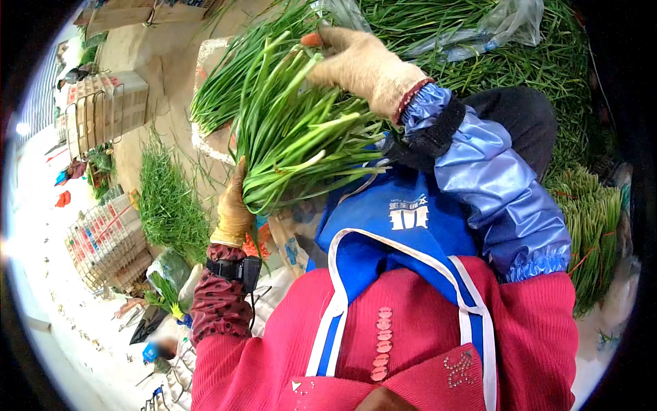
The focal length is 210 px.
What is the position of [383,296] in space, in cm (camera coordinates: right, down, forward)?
(5.1, 7.8, 17.4)

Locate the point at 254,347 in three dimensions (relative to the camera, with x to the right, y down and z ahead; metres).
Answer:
(-0.084, 0.159, 0.195)

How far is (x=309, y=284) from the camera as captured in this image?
22.1cm

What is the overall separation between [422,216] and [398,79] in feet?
0.526

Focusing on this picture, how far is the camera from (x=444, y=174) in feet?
0.617

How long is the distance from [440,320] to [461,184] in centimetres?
12.9

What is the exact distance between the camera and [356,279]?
164 mm

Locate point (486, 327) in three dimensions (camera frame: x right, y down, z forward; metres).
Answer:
(0.115, 0.084, 0.101)

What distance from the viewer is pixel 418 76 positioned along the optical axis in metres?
0.153

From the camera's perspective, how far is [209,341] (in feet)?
0.760

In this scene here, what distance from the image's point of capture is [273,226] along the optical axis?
15.78 inches

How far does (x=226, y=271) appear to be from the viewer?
0.338 meters

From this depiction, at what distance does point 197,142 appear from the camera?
65.5 cm

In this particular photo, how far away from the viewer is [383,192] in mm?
304
